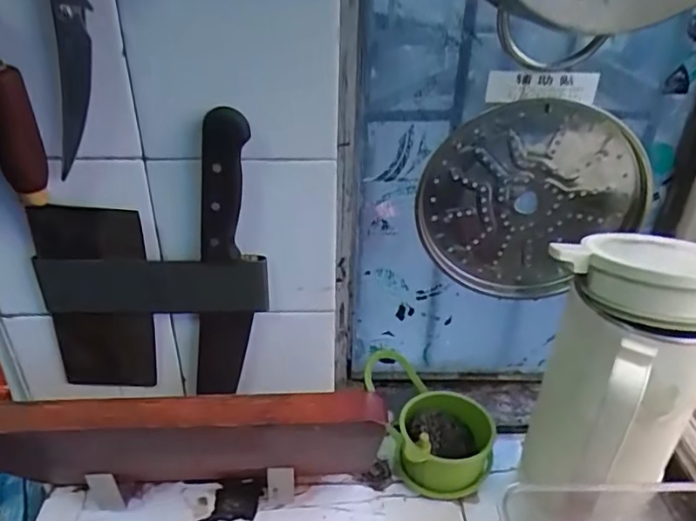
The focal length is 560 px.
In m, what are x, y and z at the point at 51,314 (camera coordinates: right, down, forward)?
(-0.261, 0.048, 0.495)

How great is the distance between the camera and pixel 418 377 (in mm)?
720

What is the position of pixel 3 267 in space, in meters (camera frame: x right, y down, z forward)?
(-0.285, 0.005, 0.465)

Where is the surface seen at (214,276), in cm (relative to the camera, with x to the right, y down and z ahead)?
(-11.5, 1.4, 48.4)

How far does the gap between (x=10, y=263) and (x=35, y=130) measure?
115mm

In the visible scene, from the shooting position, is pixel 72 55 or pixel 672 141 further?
pixel 672 141

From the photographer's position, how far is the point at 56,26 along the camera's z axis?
390 mm

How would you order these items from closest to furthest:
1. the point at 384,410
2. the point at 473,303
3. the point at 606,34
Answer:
the point at 384,410 < the point at 606,34 < the point at 473,303

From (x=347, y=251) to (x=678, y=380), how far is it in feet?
1.050

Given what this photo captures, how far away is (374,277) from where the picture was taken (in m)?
0.659

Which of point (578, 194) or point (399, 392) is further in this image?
point (399, 392)

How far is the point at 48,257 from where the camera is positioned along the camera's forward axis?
457mm

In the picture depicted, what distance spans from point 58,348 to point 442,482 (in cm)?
40.7

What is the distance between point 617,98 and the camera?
55.3 centimetres

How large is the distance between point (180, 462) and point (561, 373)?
1.230 feet

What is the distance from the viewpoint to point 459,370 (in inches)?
28.99

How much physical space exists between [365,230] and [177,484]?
34.5 centimetres

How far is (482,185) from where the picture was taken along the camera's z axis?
59.3 centimetres

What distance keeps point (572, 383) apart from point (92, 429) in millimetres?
422

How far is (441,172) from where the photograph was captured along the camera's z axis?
23.23 inches

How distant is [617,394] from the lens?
454 mm

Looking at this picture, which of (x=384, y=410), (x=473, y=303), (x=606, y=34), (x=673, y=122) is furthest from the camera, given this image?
(x=473, y=303)
